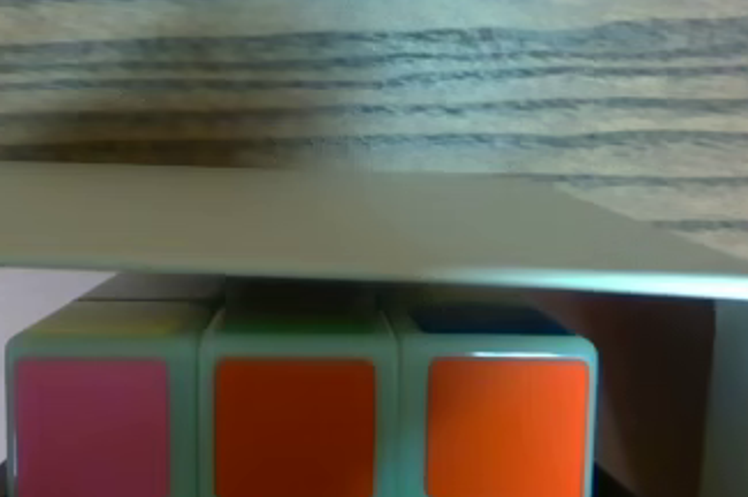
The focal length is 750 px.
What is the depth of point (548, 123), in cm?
15.9
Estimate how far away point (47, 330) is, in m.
0.071
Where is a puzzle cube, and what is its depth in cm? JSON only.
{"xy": [102, 362], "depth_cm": 6.8}
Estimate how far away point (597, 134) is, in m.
0.160
